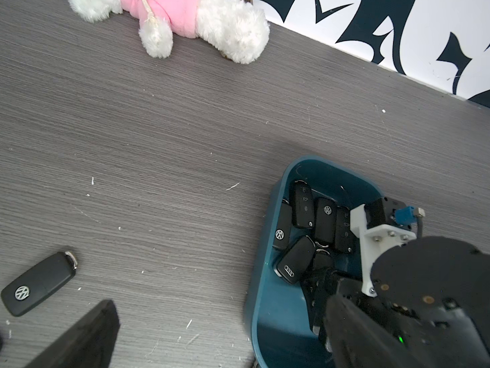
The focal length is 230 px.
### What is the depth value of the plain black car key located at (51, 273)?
9.5 inches

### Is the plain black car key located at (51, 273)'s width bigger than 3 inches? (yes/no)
no

